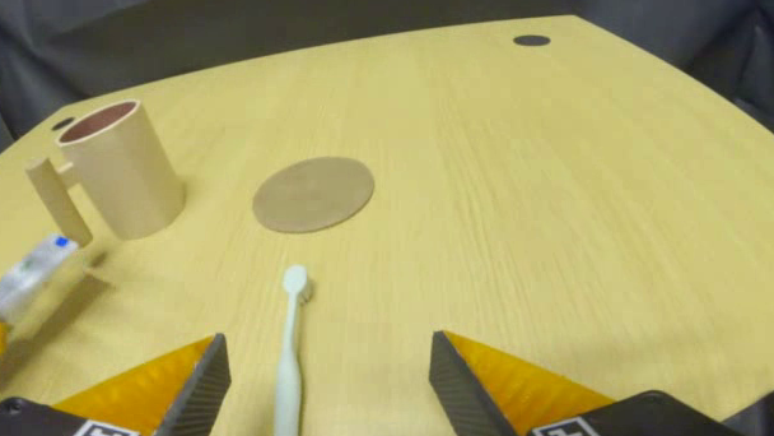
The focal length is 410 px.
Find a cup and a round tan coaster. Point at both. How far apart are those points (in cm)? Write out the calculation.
Cup: at (108, 144), depth ≈ 24.9 cm
Round tan coaster: at (312, 195), depth ≈ 28.9 cm
Difference across the image ≈ 14.4 cm
Depth difference = 28.9 − 24.9 = 4.0 cm
Distance = √(difference across the image² + depth difference²) = √(14.4² + 4.0²) = 14.9 cm
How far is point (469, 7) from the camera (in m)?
0.59
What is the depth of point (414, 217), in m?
0.25
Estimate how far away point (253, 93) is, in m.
0.52
